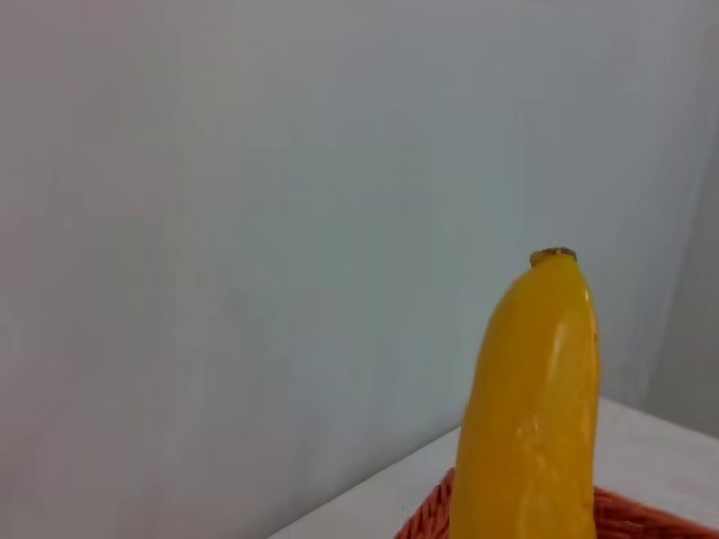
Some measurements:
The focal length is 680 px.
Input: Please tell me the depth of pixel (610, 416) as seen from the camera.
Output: 68.8 centimeters.
